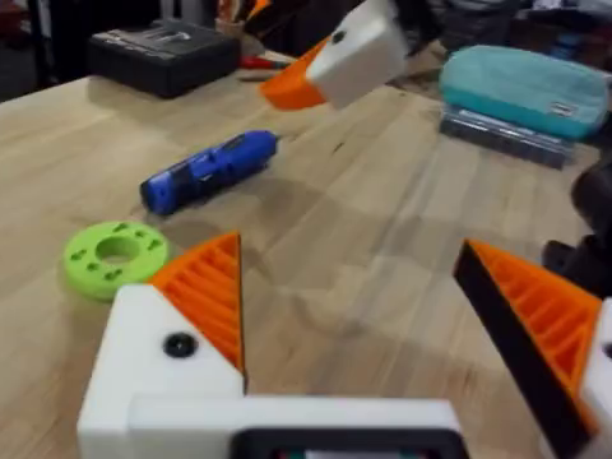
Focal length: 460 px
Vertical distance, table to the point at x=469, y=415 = 0.0 cm
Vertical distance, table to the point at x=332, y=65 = 20.2 cm
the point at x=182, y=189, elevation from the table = 2.5 cm
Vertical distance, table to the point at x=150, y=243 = 2.0 cm
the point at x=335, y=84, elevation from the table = 19.0 cm
